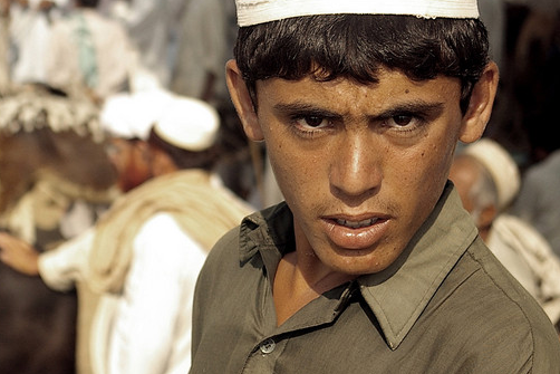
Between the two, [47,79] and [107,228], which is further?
[47,79]

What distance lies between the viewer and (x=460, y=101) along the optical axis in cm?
134

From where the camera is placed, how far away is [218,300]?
1586mm

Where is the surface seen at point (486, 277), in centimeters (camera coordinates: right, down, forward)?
(24, 11, 132)

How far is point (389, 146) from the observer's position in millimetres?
1279

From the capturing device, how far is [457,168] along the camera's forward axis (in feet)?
11.1

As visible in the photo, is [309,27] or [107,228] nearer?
[309,27]

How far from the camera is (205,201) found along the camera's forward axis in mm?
3251

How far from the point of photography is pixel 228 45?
7.89 m

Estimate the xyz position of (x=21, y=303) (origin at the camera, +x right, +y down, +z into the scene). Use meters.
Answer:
(-0.87, 0.39, 3.71)

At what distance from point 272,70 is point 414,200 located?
0.74ft

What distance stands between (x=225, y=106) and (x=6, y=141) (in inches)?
69.9

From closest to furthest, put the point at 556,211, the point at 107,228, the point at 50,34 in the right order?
the point at 107,228 < the point at 556,211 < the point at 50,34

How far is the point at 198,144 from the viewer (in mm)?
3615

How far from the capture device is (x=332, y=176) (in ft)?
4.19

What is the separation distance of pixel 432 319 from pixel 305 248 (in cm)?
26

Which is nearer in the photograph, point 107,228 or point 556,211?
point 107,228

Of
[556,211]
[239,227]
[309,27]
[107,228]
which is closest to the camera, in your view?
[309,27]

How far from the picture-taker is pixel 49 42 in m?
7.99

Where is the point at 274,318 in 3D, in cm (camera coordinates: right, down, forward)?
(-1, 17, 146)

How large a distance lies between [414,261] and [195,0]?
6758mm

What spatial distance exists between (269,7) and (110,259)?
2199 millimetres

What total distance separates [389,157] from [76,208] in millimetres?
6030
